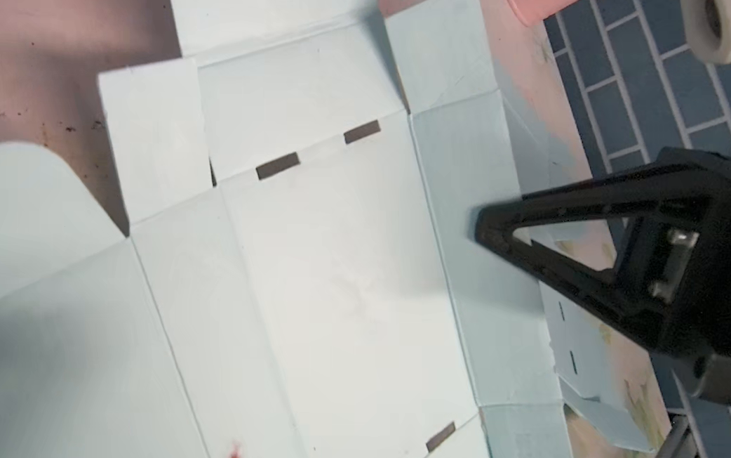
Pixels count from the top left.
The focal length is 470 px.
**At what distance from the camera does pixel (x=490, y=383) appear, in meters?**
0.256

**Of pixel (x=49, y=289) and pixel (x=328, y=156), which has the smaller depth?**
pixel (x=49, y=289)

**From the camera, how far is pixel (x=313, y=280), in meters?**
0.194

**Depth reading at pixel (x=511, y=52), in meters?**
0.587

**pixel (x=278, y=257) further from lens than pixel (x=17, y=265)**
Yes

